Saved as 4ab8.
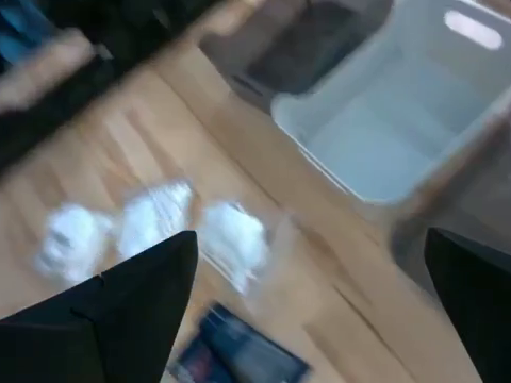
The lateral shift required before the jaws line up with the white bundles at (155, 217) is 14.8 cm left.
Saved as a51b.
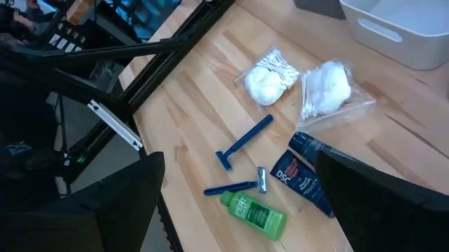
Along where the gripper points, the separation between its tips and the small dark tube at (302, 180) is 15.9 cm.
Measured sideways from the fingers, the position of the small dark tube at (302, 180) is 9.2 cm right.
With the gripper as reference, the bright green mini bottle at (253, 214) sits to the right.
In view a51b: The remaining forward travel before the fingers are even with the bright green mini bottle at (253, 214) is 15.0 cm.
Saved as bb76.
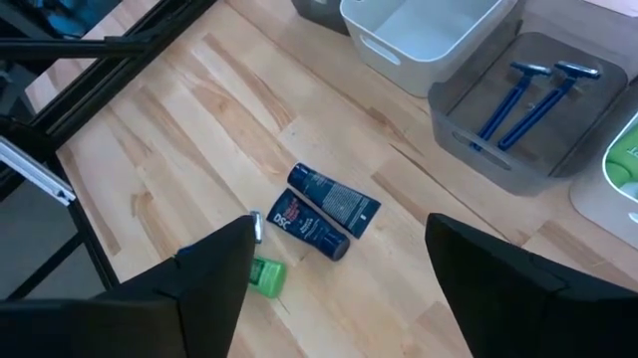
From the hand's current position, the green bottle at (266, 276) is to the left.
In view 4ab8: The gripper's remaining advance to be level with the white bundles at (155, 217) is 23.1 cm.
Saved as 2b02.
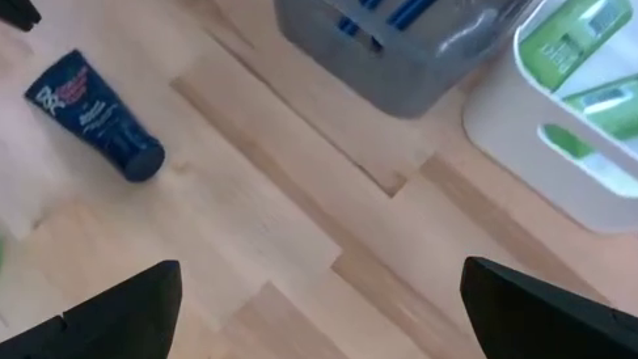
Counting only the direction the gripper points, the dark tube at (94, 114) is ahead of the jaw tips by 16.0 cm.
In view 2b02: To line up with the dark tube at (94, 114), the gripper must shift left.
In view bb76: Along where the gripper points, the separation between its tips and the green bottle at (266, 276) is 18.3 cm.
